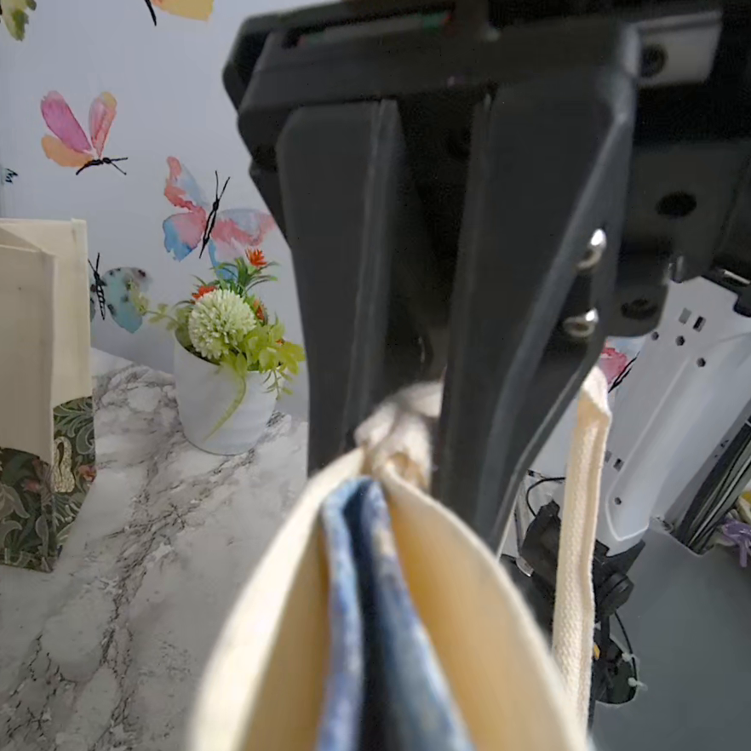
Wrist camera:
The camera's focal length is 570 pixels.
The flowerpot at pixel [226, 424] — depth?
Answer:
61.5 cm
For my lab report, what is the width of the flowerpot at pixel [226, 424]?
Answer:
10.1 cm
